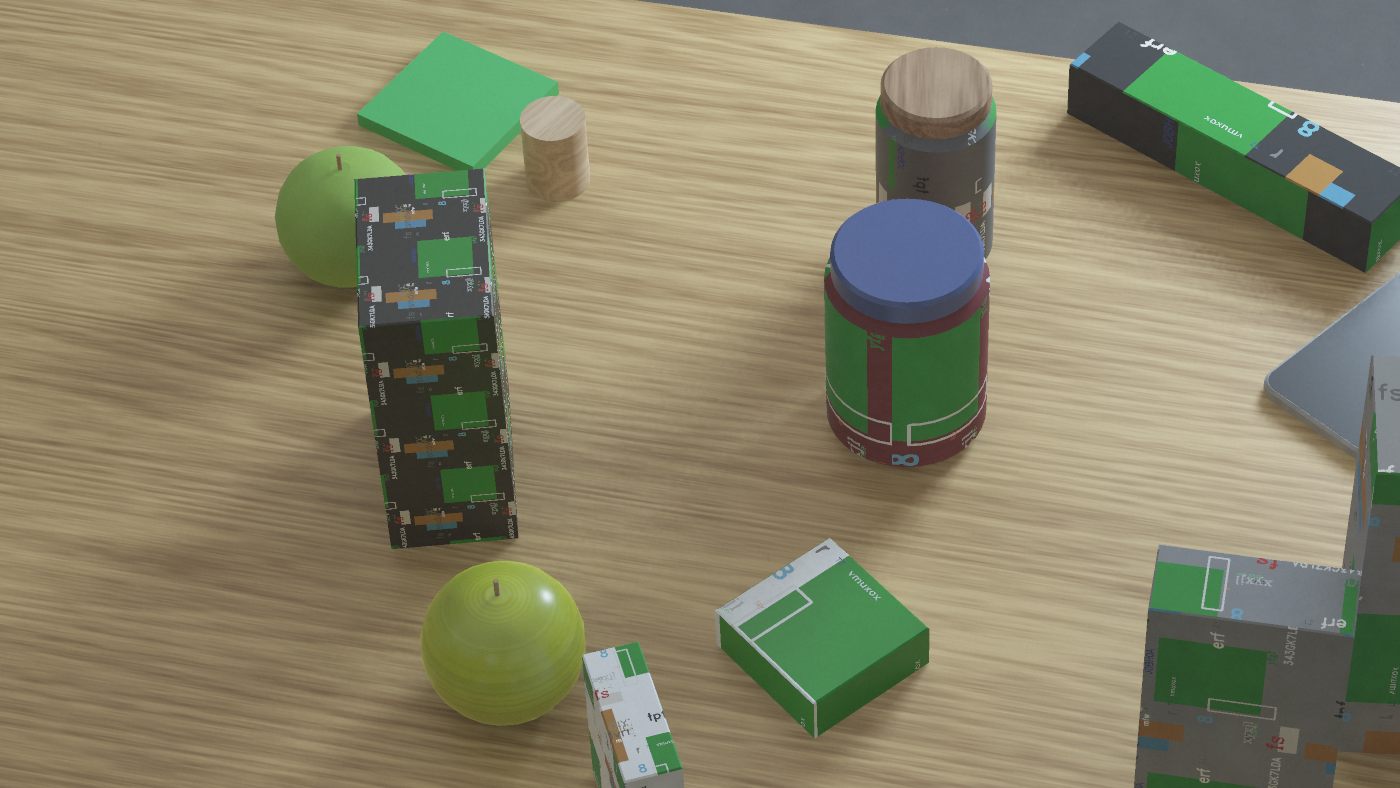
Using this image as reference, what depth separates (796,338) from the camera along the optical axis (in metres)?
1.982

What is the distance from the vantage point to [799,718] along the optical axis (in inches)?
71.07

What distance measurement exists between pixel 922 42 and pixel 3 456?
0.571 metres

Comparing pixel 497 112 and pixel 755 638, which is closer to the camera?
pixel 755 638

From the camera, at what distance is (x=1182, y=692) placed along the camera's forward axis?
1.662 metres

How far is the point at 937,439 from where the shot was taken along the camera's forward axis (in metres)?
1.899

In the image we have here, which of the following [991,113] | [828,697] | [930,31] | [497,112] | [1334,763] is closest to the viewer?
[1334,763]

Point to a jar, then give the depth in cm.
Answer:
[906, 333], 184.0 cm

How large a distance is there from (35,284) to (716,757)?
49.3 centimetres

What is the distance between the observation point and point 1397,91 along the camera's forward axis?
3.405 metres

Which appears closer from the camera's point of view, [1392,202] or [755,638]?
[755,638]

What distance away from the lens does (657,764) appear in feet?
5.526

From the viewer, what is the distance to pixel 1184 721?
66.01 inches

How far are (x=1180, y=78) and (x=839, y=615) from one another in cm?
41.2

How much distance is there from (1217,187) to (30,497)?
25.78 inches

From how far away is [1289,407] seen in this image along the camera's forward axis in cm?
192.9

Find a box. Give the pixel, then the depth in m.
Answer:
(1238, 145), 2.014 m

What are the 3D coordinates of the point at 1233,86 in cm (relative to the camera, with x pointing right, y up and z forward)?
(29.0, 16.7, 204.5)

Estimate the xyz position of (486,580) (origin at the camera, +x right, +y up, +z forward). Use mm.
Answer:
(-101, -88, 1784)
